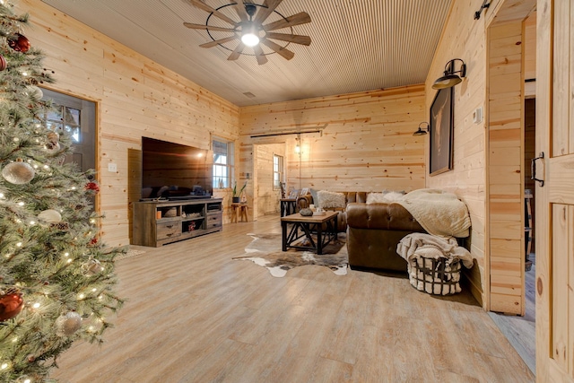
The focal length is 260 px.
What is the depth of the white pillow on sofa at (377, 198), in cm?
445.5
